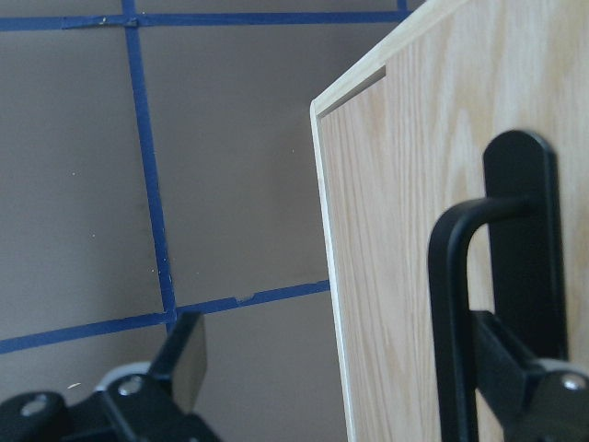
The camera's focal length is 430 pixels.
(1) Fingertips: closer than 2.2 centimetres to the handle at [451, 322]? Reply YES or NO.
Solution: NO.
